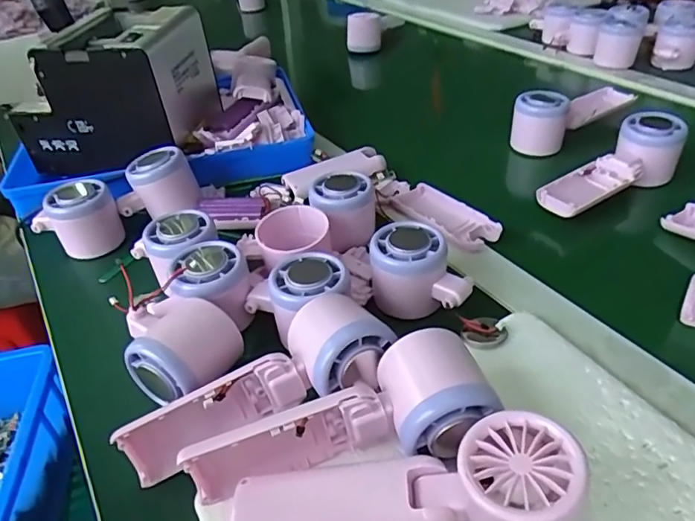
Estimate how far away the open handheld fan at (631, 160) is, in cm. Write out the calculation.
Edge pixels: (561, 217), (681, 118)
Actual size ≈ 14.6 cm
Size in pixels = sqrt((681 - 561)^2 + (217 - 118)^2) = 156 px
Focal length ≈ 540 px
Distance from the camera = focal length * actual size / size in pixels = 540 * 14.6 / 156 = 50.5 cm
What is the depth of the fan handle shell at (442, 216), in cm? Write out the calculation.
Edge pixels: (387, 185), (492, 242)
Actual size ≈ 10.9 cm
Size in pixels = sqrt((492 - 387)^2 + (242 - 185)^2) = 119 px
Distance from the camera = focal length * actual size / size in pixels = 540 * 10.9 / 119 = 49.5 cm
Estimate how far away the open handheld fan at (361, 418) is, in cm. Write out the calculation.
Edge pixels: (201, 504), (476, 363)
Actual size ≈ 16.5 cm
Size in pixels = sqrt((476 - 201)^2 + (504 - 363)^2) = 309 px
Distance from the camera = focal length * actual size / size in pixels = 540 * 16.5 / 309 = 28.8 cm
